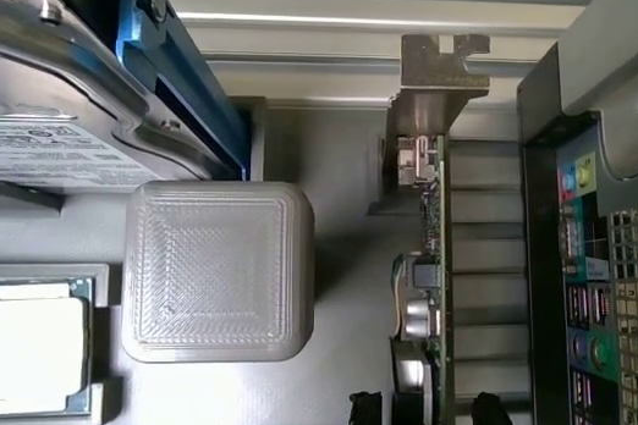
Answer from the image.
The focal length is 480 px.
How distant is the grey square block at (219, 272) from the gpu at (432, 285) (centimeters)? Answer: approx 7.7 cm
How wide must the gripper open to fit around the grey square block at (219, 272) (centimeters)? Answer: I'd say 2.9 cm.
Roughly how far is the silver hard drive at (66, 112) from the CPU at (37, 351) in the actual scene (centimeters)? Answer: Somewhere around 12.8 cm.
